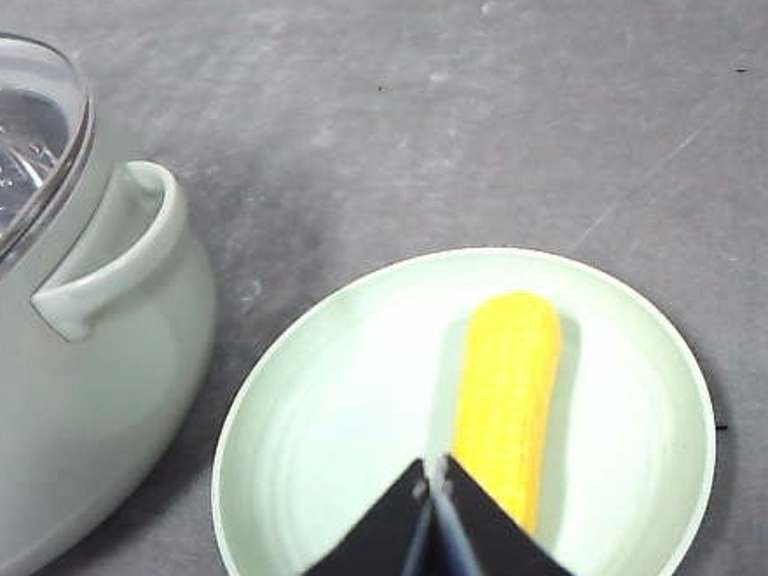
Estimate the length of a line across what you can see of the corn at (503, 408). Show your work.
Physical size ≈ 3.8 cm
Edges: (455, 401), (549, 415)
Apparent size = √((549 − 455)² + (415 − 401)²) = 95 px
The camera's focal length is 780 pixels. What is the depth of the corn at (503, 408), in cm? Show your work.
Depth = focal length × physical size ÷ apparent size = 780 × 3.8 ÷ 95 = 31.2 cm
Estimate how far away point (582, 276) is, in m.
0.353
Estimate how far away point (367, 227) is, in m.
0.442
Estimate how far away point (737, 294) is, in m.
0.358
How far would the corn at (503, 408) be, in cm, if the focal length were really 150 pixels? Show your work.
Depth = focal length × physical size ÷ apparent size = 150 × 3.8 ÷ 95 = 6.0 cm
